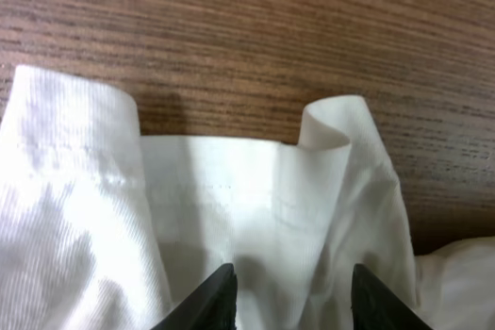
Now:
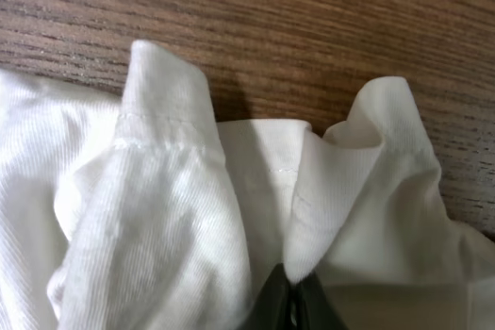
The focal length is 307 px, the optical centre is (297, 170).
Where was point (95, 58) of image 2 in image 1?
out of view
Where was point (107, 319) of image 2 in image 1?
out of view
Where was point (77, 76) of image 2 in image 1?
out of view
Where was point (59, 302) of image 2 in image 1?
out of view
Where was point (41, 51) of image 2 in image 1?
out of view
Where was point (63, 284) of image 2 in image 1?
out of view
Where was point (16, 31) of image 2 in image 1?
out of view
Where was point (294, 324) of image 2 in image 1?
on the gripper
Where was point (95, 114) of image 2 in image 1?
out of view
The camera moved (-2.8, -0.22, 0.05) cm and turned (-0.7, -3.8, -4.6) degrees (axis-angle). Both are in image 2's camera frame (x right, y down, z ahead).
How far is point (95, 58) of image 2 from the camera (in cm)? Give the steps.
Same point in image 1: out of view, so can't triangulate
Depth ≈ 8.4 cm
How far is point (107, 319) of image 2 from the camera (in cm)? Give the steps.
Same point in image 1: out of view, so can't triangulate
Depth ≈ 7.9 cm
